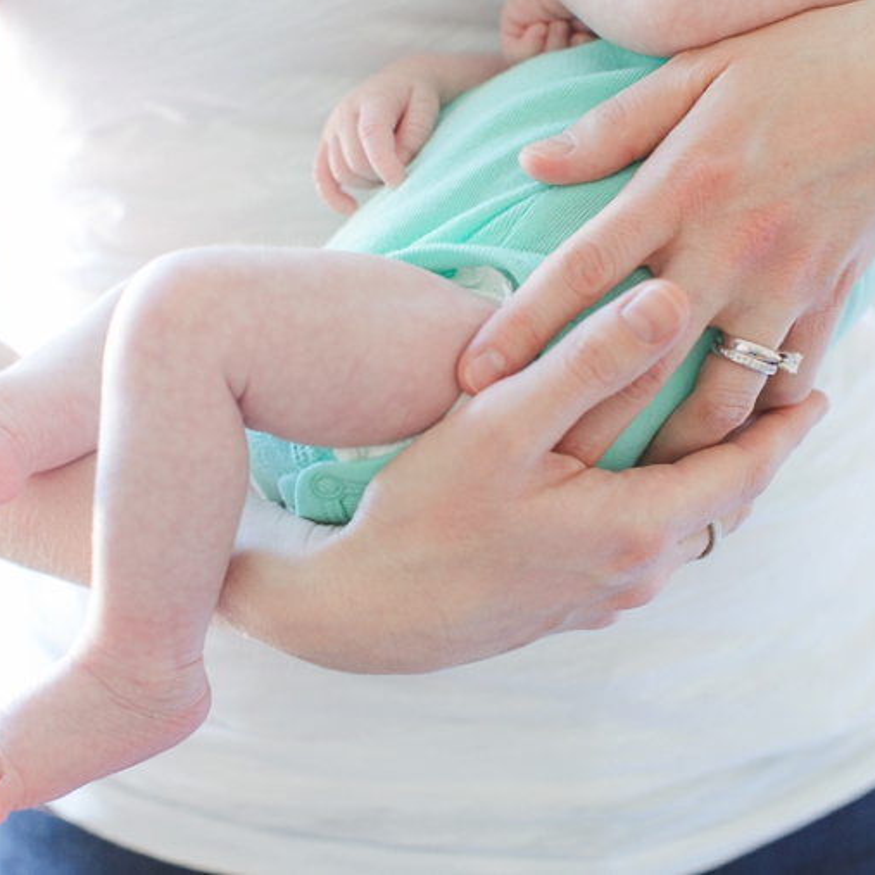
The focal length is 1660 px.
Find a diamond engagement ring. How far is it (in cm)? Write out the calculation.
Position in the image: (756, 356)
Endpoints: (713, 346), (798, 366)
Size in the image = √((798 - 713)² + (366 - 346)²) = 87 px
Physical size ≈ 2.2 cm
Distance from the camera = focal length × physical size / size in the image = 1660 × 2.2 / 87 = 42.0 cm
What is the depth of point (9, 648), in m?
0.518
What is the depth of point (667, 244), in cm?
41.2
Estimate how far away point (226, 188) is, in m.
0.490
